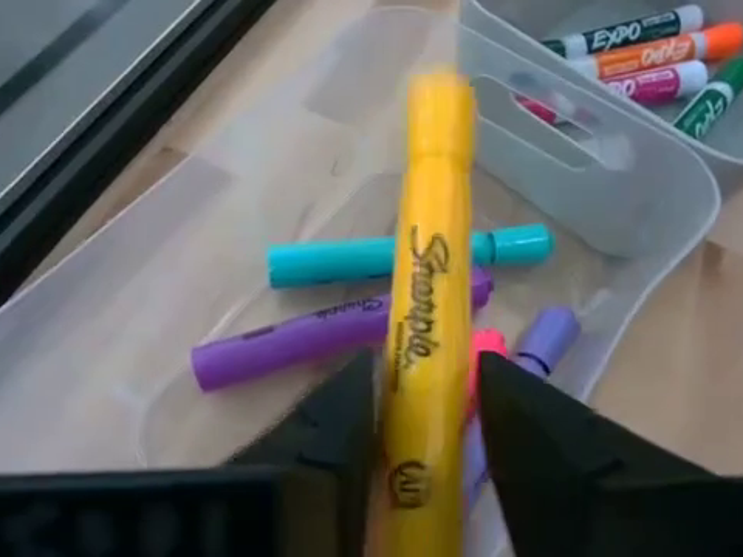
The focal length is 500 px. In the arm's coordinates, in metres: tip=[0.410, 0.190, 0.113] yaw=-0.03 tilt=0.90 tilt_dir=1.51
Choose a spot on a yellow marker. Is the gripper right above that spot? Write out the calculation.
Yellow marker: pixel (429, 232)
Spot straight below the gripper: (433, 370)
Offset right in the image ≈ -0.002 m
Offset up in the image ≈ 0.026 m
Image right, in the arm's axes = (cos(yaw), sin(yaw)) = (cos(-0.03), sin(-0.03)) = (1.000, -0.030)
Image up, in the arm's axes = (-sin(yaw), cos(yaw)) = (0.030, 1.000)
Move = offset right × image right + offset up × image up = -0.002 × (1.000, -0.030) + 0.026 × (0.030, 1.000) = (-0.001, 0.026) m
Target = tip + move = (0.410, 0.190) + (-0.001, 0.026) = (0.409, 0.216) m
Distance to move = √((-0.001)² + 0.026²) = 0.026 m
Lined up (within 0.02 m)? 0.026 ≥ 0.02, so no
